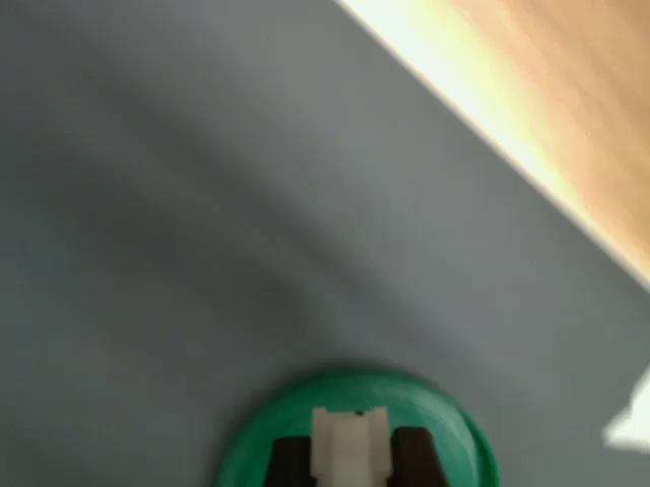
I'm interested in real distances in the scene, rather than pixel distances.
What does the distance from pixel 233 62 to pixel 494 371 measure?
120mm

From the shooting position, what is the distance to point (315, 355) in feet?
0.607

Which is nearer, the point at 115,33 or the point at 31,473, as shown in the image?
the point at 115,33

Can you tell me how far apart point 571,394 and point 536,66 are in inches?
4.02

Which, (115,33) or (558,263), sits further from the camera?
(558,263)

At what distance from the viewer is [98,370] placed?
0.588ft

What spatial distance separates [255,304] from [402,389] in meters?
0.052

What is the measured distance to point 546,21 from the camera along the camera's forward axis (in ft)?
0.555

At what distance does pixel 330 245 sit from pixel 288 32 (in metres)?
0.059

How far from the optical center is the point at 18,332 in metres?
0.174

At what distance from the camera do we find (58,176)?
16.5 cm

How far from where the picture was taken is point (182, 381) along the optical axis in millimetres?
183

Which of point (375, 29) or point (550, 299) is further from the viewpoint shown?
point (550, 299)

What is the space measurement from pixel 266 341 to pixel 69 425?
0.205 ft

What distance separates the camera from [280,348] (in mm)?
183

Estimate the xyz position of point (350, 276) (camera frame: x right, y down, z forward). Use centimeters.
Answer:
(0.7, 0.9, 18.0)

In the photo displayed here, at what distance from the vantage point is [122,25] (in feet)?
0.516

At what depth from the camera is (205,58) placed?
16.1 centimetres

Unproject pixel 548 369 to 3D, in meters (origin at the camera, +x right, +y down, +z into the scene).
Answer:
(0.070, 0.039, 0.195)

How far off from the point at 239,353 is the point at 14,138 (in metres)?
0.084

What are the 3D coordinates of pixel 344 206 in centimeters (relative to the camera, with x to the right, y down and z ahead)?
(0.5, -1.1, 17.5)
